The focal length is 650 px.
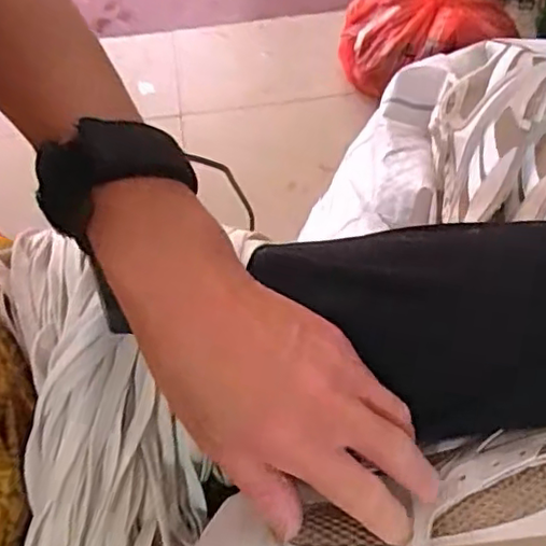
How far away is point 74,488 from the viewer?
0.295 metres

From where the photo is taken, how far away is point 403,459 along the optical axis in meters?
0.255

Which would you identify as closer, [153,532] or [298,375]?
[298,375]

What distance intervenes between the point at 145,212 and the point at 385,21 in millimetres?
654

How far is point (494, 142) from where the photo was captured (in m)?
0.554

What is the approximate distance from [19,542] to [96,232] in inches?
5.92

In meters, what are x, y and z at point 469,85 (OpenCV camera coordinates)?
(0.181, -0.171, 0.592)

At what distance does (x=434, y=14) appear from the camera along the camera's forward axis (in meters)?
0.782

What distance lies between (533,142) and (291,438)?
0.403 metres

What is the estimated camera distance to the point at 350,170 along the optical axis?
66.9cm

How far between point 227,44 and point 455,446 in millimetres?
738

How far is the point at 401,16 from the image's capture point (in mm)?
805

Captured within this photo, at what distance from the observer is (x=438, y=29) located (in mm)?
782

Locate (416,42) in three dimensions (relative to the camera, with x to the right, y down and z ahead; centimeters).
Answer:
(17.3, -27.1, 78.1)

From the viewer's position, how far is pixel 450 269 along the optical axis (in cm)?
28.5

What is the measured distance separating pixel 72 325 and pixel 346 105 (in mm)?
590

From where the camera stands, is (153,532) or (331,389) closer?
(331,389)

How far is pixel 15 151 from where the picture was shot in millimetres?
910

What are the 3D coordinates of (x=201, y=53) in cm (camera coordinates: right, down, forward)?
(-8.6, -28.5, 91.2)

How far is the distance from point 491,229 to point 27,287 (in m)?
0.230

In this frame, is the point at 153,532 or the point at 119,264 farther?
the point at 153,532
